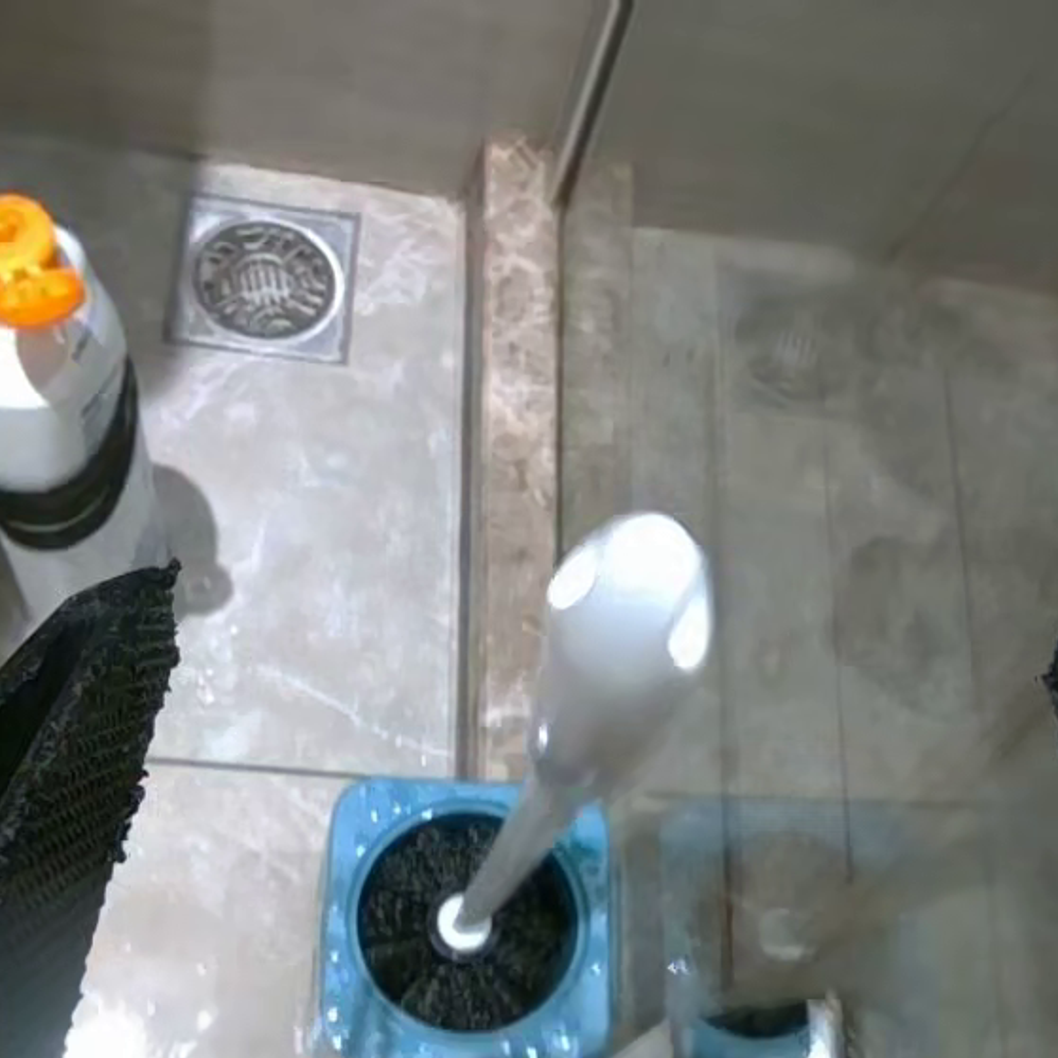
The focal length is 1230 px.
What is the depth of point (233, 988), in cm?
57.6
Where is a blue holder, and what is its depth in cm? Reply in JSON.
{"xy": [370, 1034], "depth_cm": 41.7}
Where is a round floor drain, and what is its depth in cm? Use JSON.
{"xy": [269, 277], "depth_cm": 69.9}
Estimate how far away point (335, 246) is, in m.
0.716
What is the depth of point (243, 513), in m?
0.649
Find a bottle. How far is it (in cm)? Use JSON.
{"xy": [33, 356], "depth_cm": 39.5}
